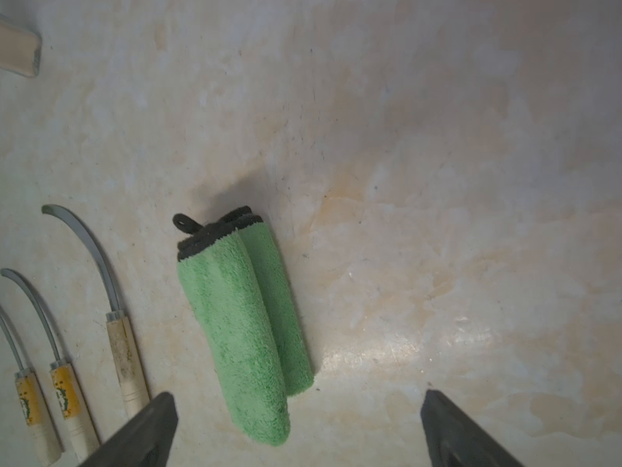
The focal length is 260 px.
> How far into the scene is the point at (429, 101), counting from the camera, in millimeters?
172 mm
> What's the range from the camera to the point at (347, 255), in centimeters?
20 cm
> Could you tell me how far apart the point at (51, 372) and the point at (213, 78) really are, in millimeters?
401 mm
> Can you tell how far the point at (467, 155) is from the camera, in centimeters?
17 cm
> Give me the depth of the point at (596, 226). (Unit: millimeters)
153 mm
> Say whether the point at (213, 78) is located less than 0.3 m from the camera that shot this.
yes
